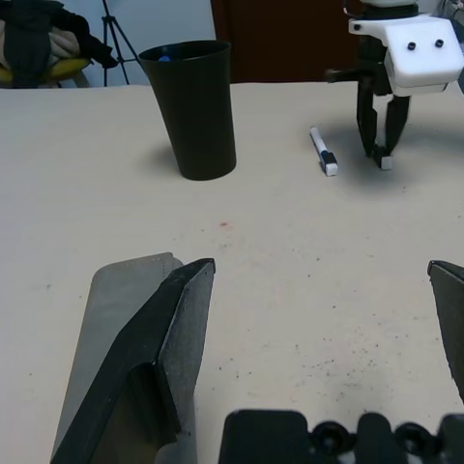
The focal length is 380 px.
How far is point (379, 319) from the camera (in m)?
0.224
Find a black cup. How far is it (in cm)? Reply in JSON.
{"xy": [187, 72], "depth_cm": 30.7}
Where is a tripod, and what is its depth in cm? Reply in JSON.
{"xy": [109, 23], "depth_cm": 184.5}
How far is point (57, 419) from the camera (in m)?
0.187
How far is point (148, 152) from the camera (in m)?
0.442
